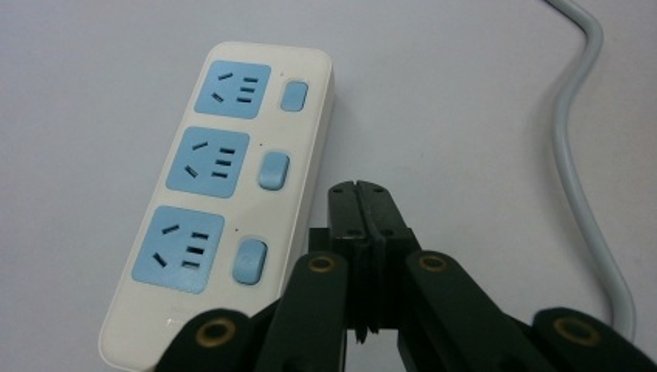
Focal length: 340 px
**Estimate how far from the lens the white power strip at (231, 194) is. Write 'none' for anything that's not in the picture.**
6.0 in or so.

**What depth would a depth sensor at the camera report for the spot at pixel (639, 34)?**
8.3 in.

